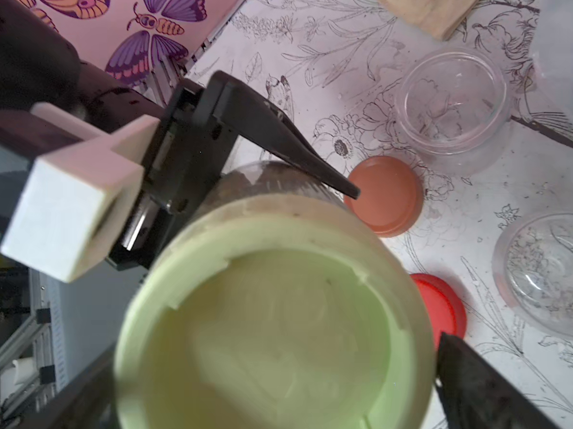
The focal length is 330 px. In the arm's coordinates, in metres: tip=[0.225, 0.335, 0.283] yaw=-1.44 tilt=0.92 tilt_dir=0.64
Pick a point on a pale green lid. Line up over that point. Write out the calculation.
Pale green lid: pixel (275, 354)
Going straight down, the gripper lands at: (286, 358)
Gap right in the picture ~ 0.001 m
Gap up in the picture ~ 0.002 m
Picture right, in the arm's axes = (cos(yaw), sin(yaw)) = (cos(-1.44), sin(-1.44)) = (0.130, -0.991)
Picture up, in the arm's axes = (-sin(yaw), cos(yaw)) = (0.991, 0.130)
Move = gap right * picture right + gap up * picture up = 0.001 * (0.130, -0.991) + 0.002 * (0.991, 0.130) = (0.002, -0.001) m
New position = tip + move = (0.225, 0.335) + (0.002, -0.001) = (0.227, 0.334) m
Length of the move = sqrt(0.002**2 + (-0.001)**2) = 0.002 m
Lined up to begin with (within 0.02 m)? 0.002 < 0.02, so yes
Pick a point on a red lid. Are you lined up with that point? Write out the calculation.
Red lid: pixel (439, 309)
Going straight down, the gripper lands at: (286, 358)
Gap right in the picture ~ 0.005 m
Gap up in the picture ~ -0.001 m
Picture right, in the arm's axes = (cos(yaw), sin(yaw)) = (cos(-1.44), sin(-1.44)) = (0.130, -0.991)
Picture up, in the arm's axes = (-sin(yaw), cos(yaw)) = (0.991, 0.130)
Move = gap right * picture right + gap up * picture up = 0.005 * (0.130, -0.991) + (-0.001) * (0.991, 0.130) = (0.000, -0.005) m
New position = tip + move = (0.225, 0.335) + (0.000, -0.005) = (0.225, 0.330) m
Length of the move = sqrt(0.000**2 + (-0.005)**2) = 0.005 m
Lined up (within 0.02 m)? 0.005 < 0.02, so yes
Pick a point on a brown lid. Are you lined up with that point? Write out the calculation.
Brown lid: pixel (386, 194)
Going straight down, the gripper lands at: (286, 358)
Gap right in the picture ~ -0.036 m (measured parallel to the ground, though from here the point appears right of the landing spot)
Gap up in the picture ~ 0.105 m
Picture right, in the arm's axes = (cos(yaw), sin(yaw)) = (cos(-1.44), sin(-1.44)) = (0.130, -0.991)
Picture up, in the arm's axes = (-sin(yaw), cos(yaw)) = (0.991, 0.130)
Move = gap right * picture right + gap up * picture up = -0.036 * (0.130, -0.991) + 0.105 * (0.991, 0.130) = (0.099, 0.049) m
New position = tip + move = (0.225, 0.335) + (0.099, 0.049) = (0.324, 0.384) m
Length of the move = sqrt(0.099**2 + 0.049**2) = 0.110 m
Lined up (within 0.02 m)? 0.110 >= 0.02, so no
